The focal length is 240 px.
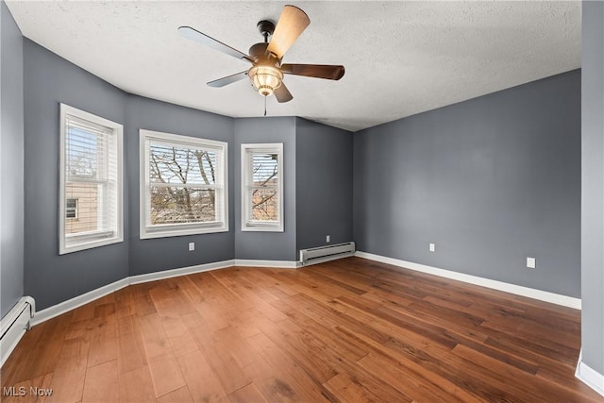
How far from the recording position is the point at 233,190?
4062mm

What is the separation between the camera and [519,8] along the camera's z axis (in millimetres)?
1713

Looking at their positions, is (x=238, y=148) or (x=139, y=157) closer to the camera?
(x=139, y=157)

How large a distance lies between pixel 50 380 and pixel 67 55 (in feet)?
9.14

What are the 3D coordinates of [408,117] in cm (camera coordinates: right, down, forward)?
(181, -143, 404)

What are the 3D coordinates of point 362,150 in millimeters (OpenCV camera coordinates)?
(1224, -1024, 4754)

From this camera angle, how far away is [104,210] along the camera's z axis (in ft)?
9.66

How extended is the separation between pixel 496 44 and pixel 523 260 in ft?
8.00

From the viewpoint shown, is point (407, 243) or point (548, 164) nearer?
point (548, 164)

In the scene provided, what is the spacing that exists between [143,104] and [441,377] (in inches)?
171

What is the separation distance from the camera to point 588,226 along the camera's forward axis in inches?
59.6

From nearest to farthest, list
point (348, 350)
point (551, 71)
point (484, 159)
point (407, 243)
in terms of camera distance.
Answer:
point (348, 350) < point (551, 71) < point (484, 159) < point (407, 243)

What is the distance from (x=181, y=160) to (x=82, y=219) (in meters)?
1.43

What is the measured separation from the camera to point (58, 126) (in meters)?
2.34

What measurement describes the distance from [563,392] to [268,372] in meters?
1.81

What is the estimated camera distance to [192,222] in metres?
3.77

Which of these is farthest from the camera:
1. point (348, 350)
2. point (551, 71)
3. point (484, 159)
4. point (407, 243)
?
point (407, 243)

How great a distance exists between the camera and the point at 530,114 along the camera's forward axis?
9.29ft

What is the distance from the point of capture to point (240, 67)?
2508 mm

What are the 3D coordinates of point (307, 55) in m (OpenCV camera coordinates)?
(0.05, -1.40, 2.26)

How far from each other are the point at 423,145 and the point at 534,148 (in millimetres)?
1327

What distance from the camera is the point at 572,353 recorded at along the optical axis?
178 cm

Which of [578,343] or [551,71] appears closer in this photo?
[578,343]
